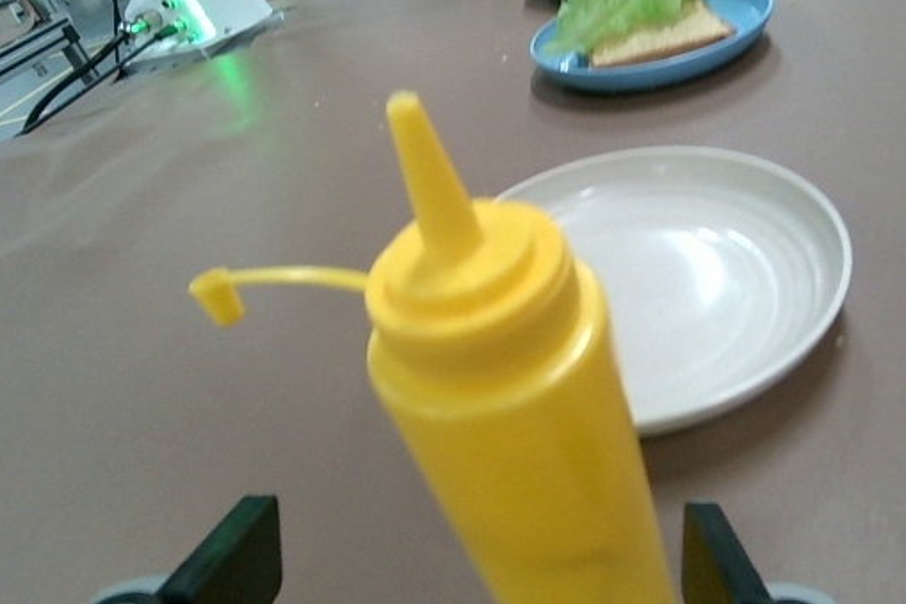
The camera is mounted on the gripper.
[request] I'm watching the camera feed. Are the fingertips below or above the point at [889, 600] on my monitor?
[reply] The fingertips appear above the point at [889, 600] in the camera image.
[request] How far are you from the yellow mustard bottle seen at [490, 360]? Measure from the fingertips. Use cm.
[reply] About 7 cm straight-line.
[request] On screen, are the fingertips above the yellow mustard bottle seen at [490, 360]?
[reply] No.
